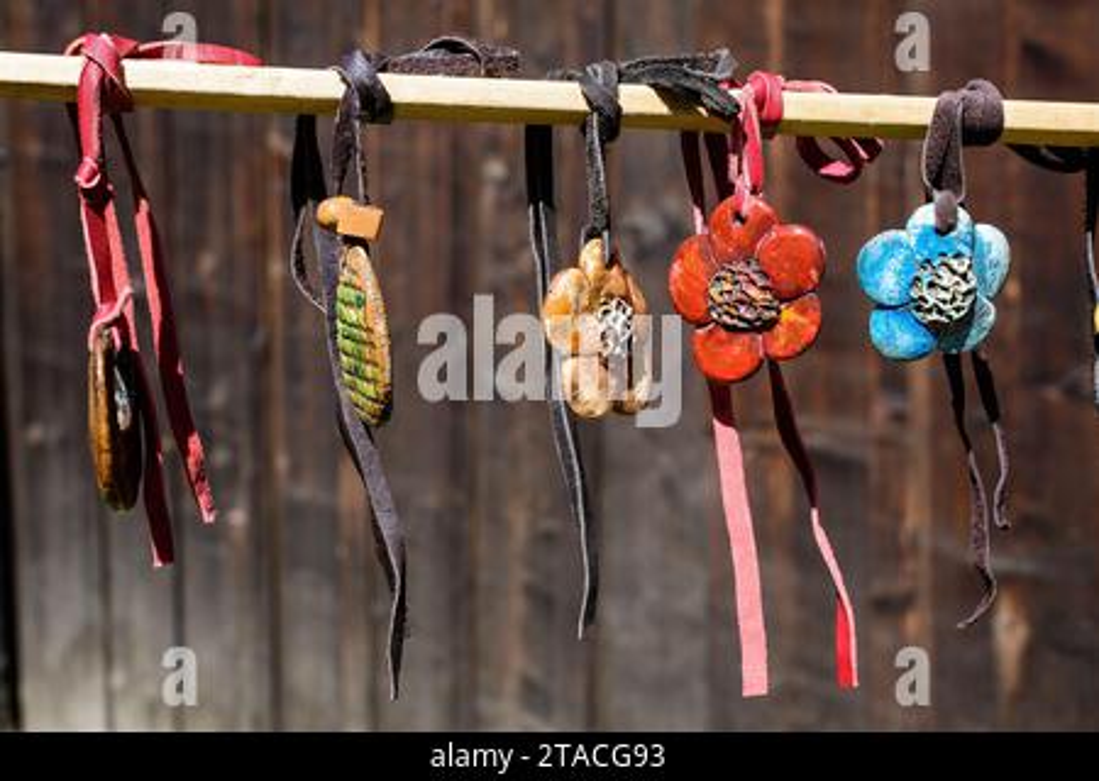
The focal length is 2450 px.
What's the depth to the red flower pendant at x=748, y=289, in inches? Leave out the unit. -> 27.0
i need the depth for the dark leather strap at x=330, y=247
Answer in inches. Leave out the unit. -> 26.6
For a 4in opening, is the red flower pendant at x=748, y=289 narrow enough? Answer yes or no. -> yes
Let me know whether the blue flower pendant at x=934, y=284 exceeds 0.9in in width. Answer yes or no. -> yes
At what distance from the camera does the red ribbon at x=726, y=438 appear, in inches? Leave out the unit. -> 28.2
